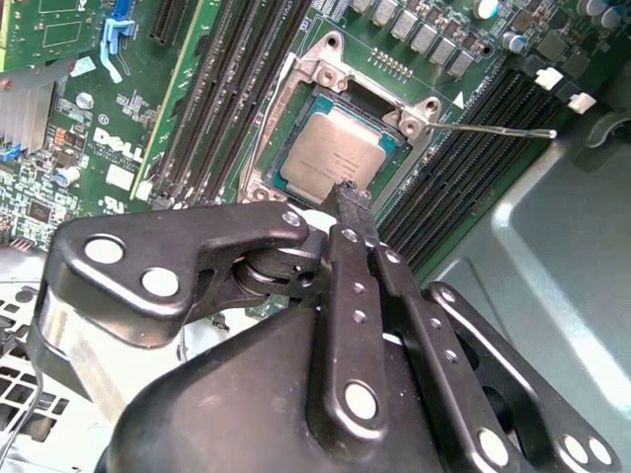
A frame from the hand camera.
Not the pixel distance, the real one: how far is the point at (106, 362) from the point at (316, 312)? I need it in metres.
~0.043 metres
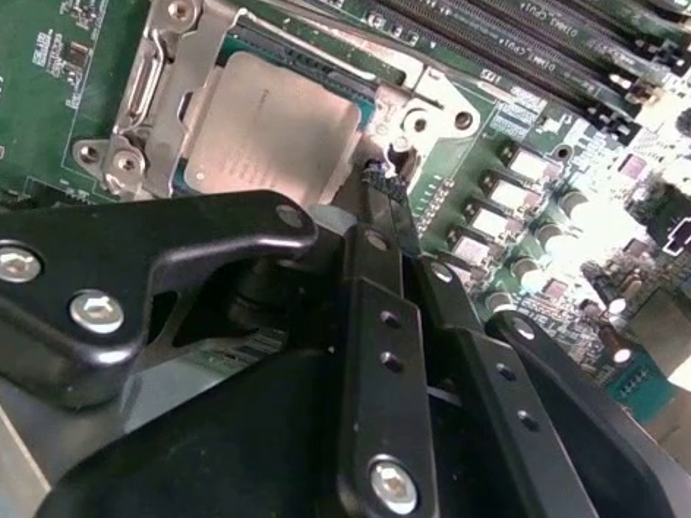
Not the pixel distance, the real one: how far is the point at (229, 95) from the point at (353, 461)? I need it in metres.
~0.113 metres
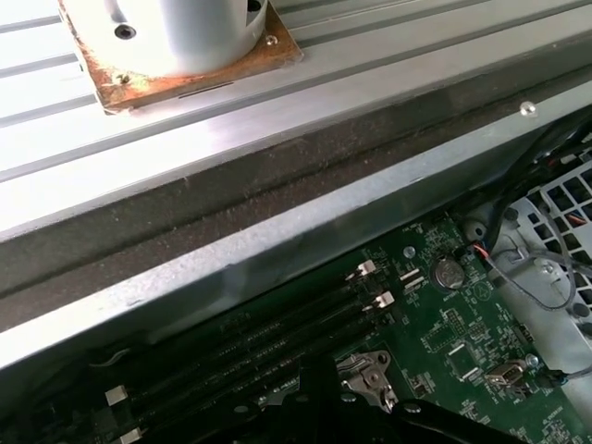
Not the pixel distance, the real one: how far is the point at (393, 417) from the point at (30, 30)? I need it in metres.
~0.349 metres
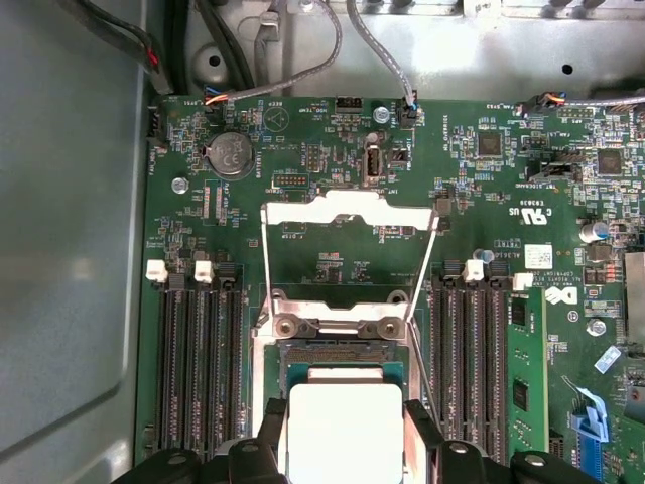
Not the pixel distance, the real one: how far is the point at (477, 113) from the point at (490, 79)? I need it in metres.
~0.032 metres
